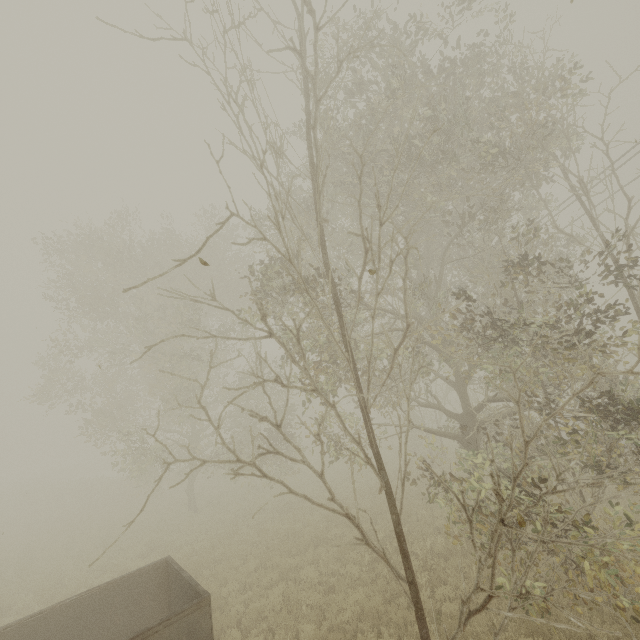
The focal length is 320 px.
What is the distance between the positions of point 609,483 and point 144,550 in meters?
18.0

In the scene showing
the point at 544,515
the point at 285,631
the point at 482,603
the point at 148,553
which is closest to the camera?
the point at 482,603

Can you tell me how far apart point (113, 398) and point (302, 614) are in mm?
15593

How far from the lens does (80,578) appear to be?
1262 centimetres

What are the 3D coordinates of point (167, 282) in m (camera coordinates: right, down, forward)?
(-7.77, -1.91, 16.30)

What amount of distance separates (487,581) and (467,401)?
16.3ft

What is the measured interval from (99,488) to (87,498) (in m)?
1.35

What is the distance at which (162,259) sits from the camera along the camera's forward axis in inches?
774

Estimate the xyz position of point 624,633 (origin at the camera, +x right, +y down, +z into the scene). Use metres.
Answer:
(6.17, 6.35, 6.48)

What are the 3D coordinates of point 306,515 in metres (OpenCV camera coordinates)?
(-0.63, 9.19, 15.05)

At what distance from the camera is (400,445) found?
6.10m

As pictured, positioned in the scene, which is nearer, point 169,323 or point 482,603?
point 482,603

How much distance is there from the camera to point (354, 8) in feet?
30.2

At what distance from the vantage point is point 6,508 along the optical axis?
1178 inches

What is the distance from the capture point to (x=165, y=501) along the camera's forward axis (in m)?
22.4

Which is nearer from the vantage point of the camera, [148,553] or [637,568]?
[637,568]

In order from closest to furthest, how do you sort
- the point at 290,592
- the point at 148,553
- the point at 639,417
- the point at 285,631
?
1. the point at 639,417
2. the point at 285,631
3. the point at 290,592
4. the point at 148,553

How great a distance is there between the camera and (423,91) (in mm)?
9695

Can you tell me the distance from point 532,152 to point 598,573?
9.16 metres

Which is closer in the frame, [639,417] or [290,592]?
[639,417]

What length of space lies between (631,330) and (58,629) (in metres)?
12.9

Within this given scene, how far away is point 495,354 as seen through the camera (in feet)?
25.8

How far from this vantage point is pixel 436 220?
12.7 meters
